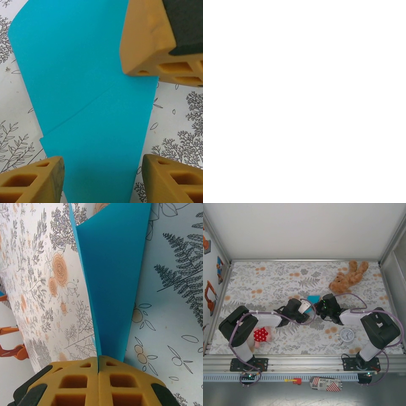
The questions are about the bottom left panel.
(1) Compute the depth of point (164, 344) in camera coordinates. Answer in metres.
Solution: 0.117 m
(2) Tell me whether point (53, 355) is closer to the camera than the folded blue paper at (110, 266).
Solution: no
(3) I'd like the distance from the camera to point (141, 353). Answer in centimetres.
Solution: 13.6 cm
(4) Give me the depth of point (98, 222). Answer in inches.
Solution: 4.1 in
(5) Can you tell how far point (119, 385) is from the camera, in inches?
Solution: 2.9 in
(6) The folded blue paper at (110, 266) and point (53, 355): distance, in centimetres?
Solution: 28.0 cm
